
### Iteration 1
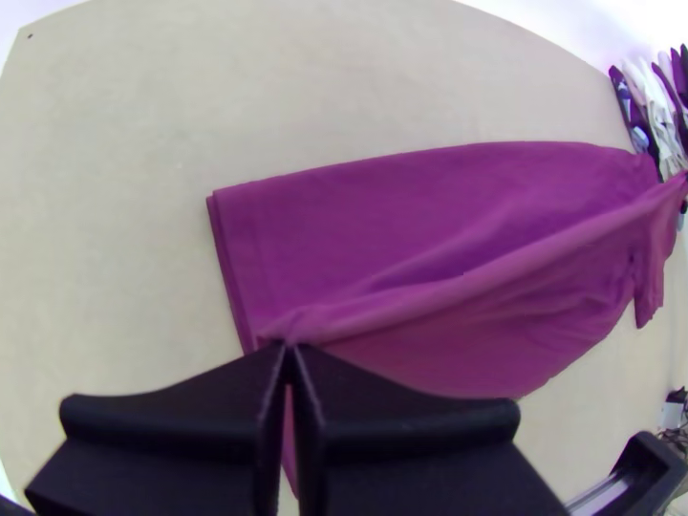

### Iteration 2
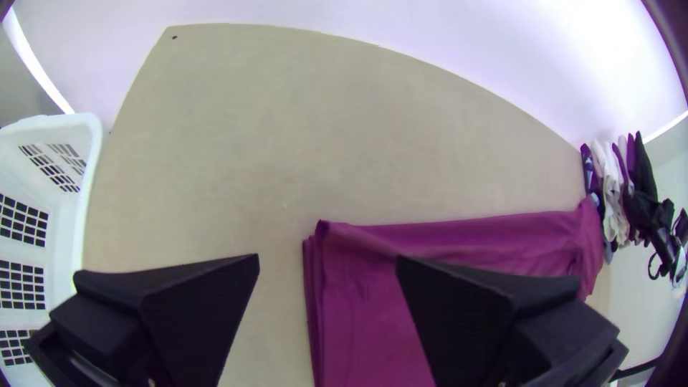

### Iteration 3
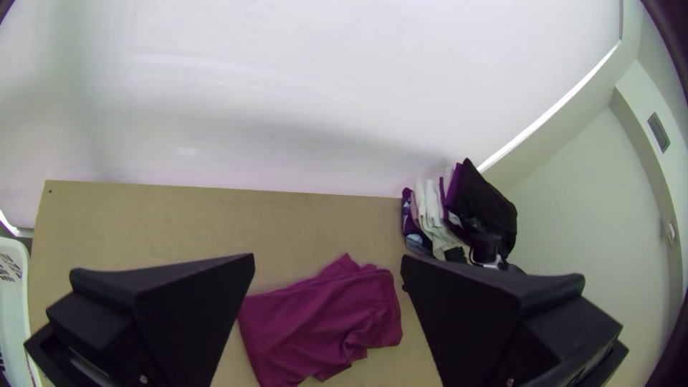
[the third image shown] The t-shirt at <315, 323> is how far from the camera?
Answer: 388 millimeters.
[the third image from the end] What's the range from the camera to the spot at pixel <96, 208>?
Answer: 158 millimeters.
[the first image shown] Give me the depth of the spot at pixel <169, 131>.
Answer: 178 millimeters.
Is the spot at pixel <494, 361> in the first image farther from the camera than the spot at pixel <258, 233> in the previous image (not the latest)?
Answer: Yes.
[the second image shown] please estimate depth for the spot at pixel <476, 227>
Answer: 223 millimeters.
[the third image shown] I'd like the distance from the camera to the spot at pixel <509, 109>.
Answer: 617 millimeters.
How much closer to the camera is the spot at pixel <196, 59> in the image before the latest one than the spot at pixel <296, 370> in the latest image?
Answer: 123 millimeters.
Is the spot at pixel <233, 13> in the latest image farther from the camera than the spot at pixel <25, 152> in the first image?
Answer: Yes.
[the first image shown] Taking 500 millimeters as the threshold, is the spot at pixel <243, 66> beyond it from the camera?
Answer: No.
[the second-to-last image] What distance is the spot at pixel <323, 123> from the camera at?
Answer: 217 millimeters.
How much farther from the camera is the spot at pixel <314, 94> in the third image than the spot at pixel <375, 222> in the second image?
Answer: 207 millimeters.
